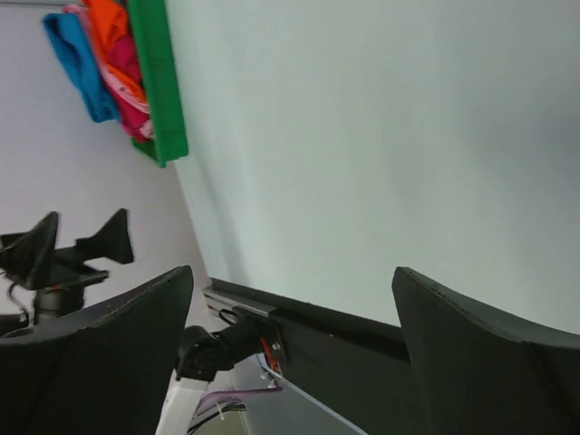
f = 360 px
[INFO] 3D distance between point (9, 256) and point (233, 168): 30.3 centimeters
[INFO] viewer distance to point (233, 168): 55.0 centimeters
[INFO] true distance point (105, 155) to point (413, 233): 75.7 centimeters
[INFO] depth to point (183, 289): 13.6 centimeters
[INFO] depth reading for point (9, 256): 40.9 centimeters
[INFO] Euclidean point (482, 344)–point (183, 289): 10.2 centimeters
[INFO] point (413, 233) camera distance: 28.5 centimeters
